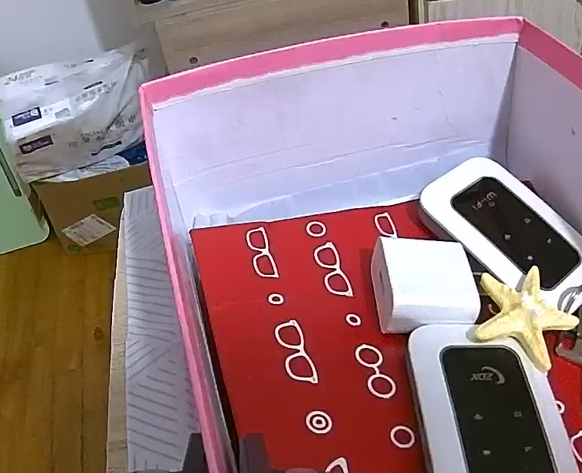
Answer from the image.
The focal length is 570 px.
From this vantage point, how far off is pixel [573, 190]? No need to be exact.
Answer:
27 cm
I'm trying to tell which is farther from the camera, pixel [67, 179] or pixel [395, 445].
Answer:
pixel [67, 179]
Q: distance between pixel [395, 445] and pixel [349, 331]? No need to be exact.
Answer:
6 cm
Let me know whether pixel [349, 331] is farther from the camera than 10 cm. Write 1 for yes and 0 for no.
Answer:
1
How far apart, point to point, are pixel [573, 190] and pixel [70, 162]? No need to be exact.
Answer:
108 cm
Estimate the camera's range to pixel [338, 100]. No need to be exact.
Answer:
28 cm
Find the real distance, not the image one, between pixel [67, 179] and pixel [338, 100]. No need to be exact.
Answer:
104 cm
